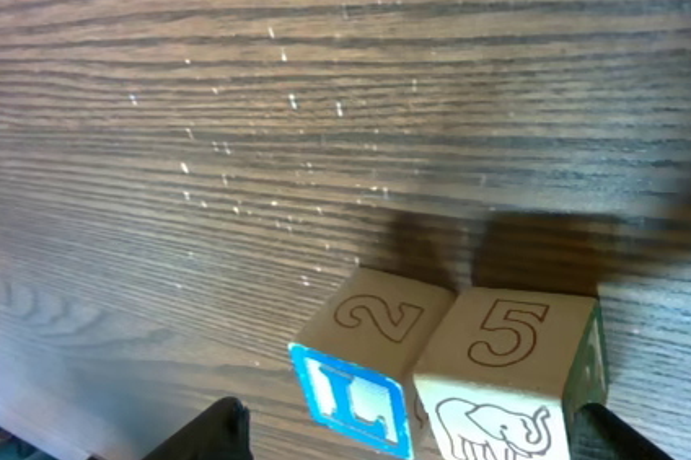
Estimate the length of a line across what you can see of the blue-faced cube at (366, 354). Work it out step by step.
Physical size ≈ 4.1 cm
Endpoints: (347, 434), (387, 274)
Size in the image = √((387 - 347)² + (434 - 274)²) = 165 px
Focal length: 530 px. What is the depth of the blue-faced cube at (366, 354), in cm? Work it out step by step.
Distance = focal length · physical size / size in the image = 530 · 4.1 / 165 = 13.2 cm
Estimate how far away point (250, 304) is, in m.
0.182
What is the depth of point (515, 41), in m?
0.091
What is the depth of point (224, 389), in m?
0.234
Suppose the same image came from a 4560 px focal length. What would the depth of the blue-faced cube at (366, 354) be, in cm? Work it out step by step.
Distance = focal length · physical size / size in the image = 4560 · 4.1 / 165 = 113.3 cm
